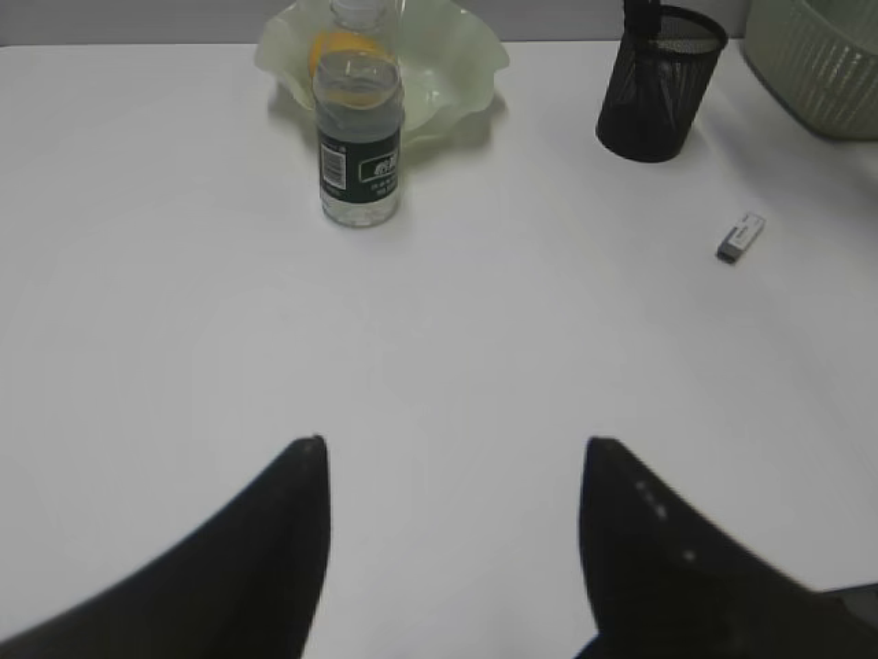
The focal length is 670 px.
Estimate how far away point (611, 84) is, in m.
0.578
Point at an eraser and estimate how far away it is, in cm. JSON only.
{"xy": [745, 232], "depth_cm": 51.6}
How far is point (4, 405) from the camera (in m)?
0.385
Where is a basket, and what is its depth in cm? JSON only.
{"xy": [812, 48], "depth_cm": 60.7}
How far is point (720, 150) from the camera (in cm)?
60.7
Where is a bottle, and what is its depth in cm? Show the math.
Location: (358, 81)
Edges: (316, 113), (402, 113)
Size in the image = 402 - 316 = 86 px
Real size ~ 5.7 cm
Distance from the camera = focal length * real size / size in the image = 670 * 5.7 / 86 = 44.4 cm
